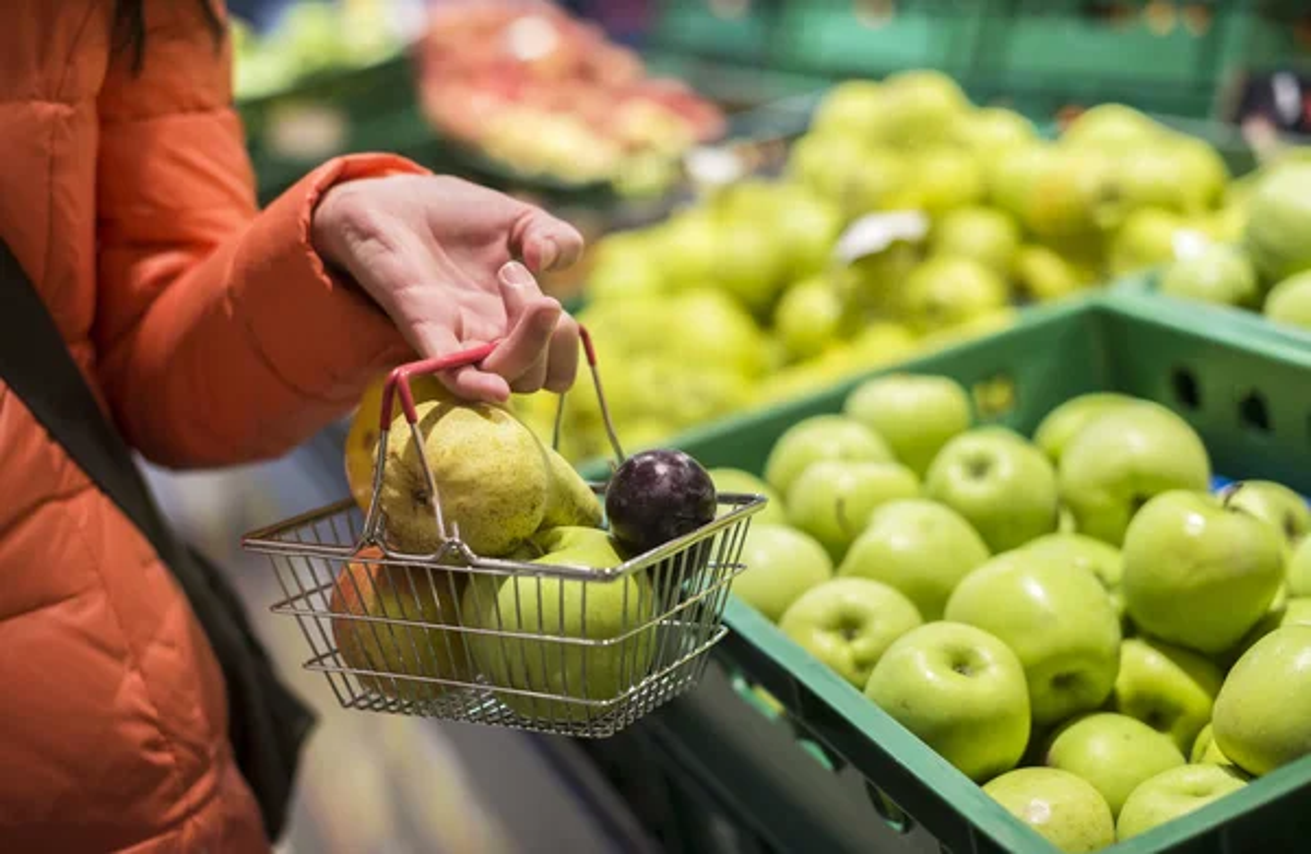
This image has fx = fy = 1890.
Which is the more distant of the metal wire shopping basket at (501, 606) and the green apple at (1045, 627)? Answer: the green apple
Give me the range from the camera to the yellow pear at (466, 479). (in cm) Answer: approx. 71.6 centimeters
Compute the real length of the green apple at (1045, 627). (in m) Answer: approx. 0.084 meters
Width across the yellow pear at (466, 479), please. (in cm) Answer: approx. 6.4 centimeters
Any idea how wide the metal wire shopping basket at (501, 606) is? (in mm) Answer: approx. 188 millimeters
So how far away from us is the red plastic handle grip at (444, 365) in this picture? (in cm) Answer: approx. 72.7 centimeters
